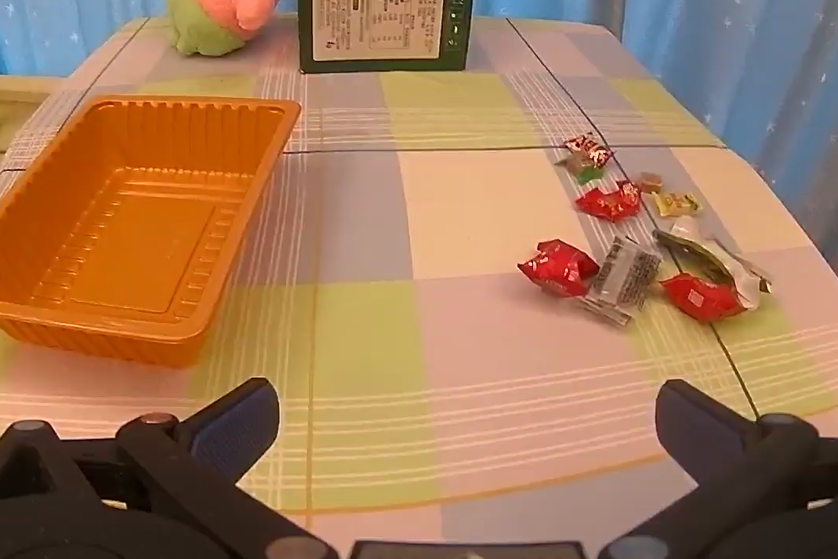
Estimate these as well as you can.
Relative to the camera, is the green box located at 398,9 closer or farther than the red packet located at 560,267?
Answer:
Farther
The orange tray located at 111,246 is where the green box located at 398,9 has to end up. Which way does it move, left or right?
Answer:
Left
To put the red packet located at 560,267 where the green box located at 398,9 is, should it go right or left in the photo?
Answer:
Left
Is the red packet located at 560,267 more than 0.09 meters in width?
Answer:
No
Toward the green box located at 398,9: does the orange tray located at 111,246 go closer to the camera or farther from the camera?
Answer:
Farther
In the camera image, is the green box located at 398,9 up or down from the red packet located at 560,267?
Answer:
Up
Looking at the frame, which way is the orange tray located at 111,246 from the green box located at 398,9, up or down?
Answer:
Down
